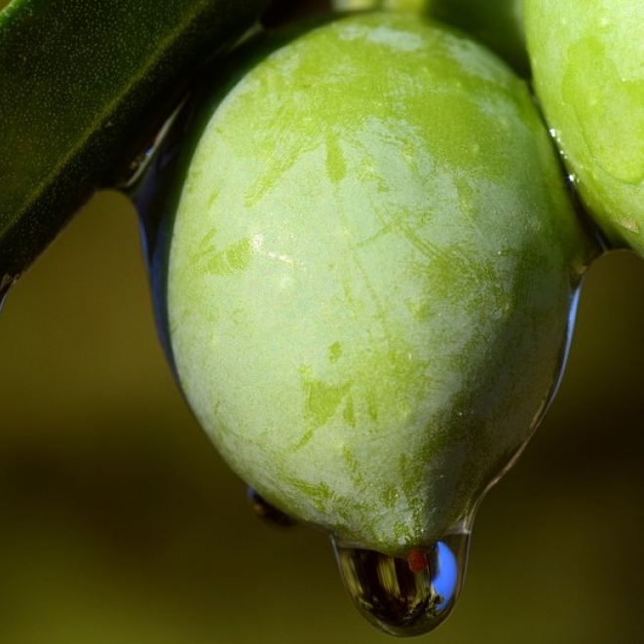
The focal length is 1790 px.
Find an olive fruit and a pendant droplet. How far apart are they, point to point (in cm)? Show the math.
Olive fruit: pixel (366, 275), depth: about 6.0 cm
Pendant droplet: pixel (404, 583), depth: about 6.7 cm
Offset across the image: about 1.2 cm
Depth offset = 6.7 - 6.0 = 0.7 cm
Straight-line distance = sqrt(offset across the image^2 + depth offset^2) = sqrt(1.2^2 + 0.7^2) = 1.4 cm
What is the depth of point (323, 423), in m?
0.06
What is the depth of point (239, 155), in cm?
6.4
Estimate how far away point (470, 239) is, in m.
0.06
